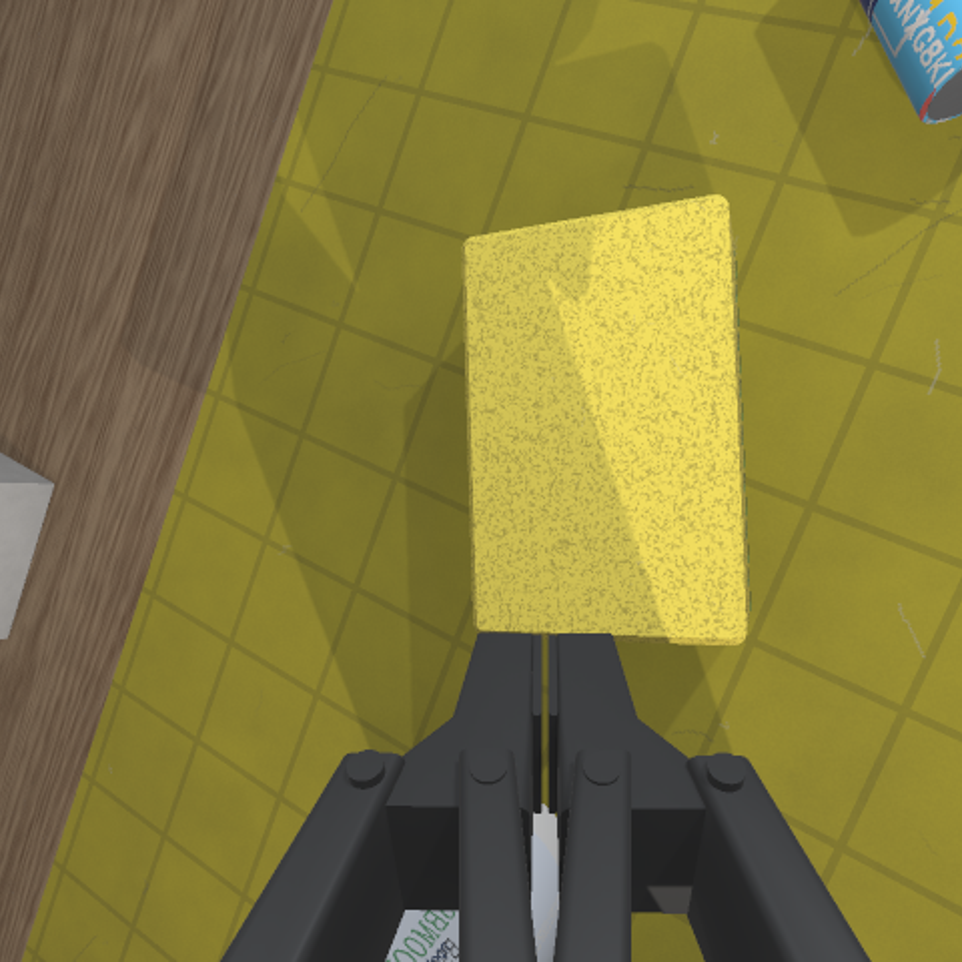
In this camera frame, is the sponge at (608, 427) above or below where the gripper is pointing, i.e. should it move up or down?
Up
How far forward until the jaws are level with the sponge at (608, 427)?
2.8 inches
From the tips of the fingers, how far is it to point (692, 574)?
2.4 inches
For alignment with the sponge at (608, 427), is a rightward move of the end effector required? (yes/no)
Yes
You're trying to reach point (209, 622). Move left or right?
Left
